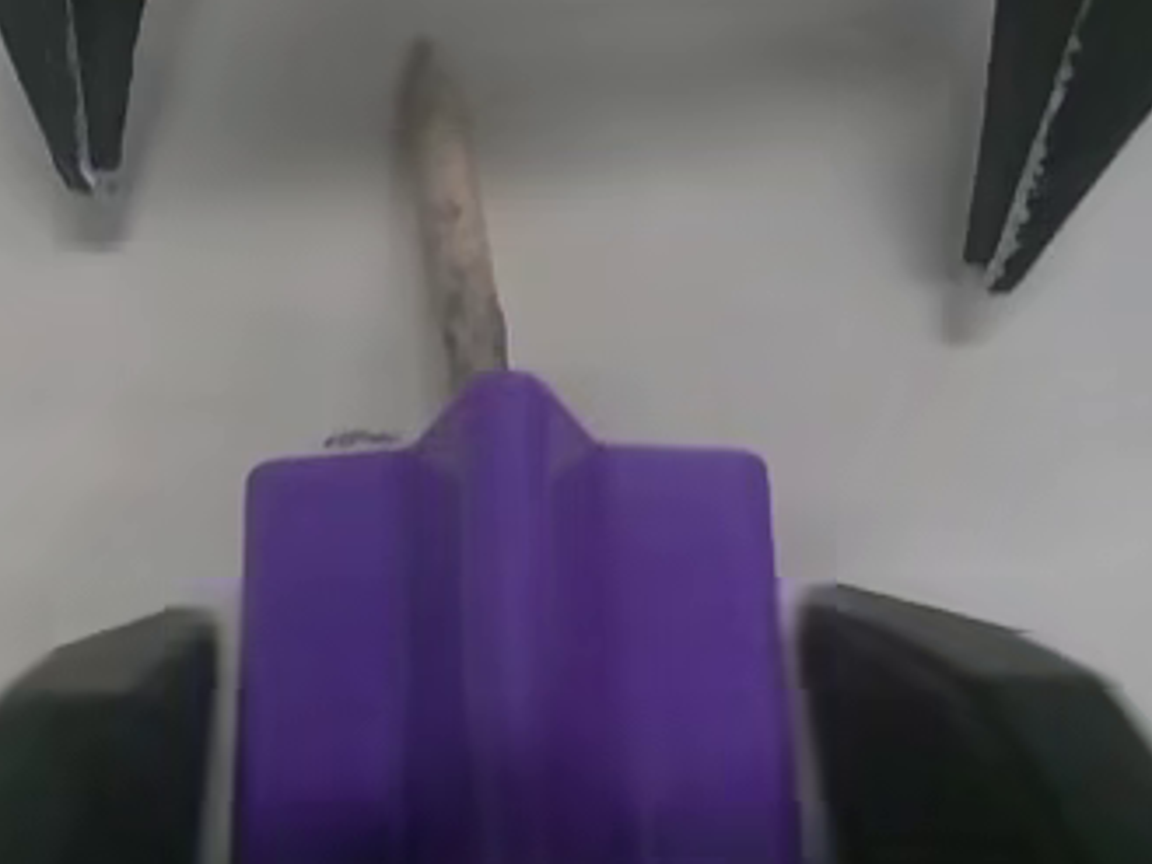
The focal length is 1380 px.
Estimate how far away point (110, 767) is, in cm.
7.5
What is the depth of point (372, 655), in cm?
8.2
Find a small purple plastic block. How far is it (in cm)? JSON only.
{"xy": [516, 715], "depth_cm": 7.4}
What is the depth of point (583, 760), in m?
0.076
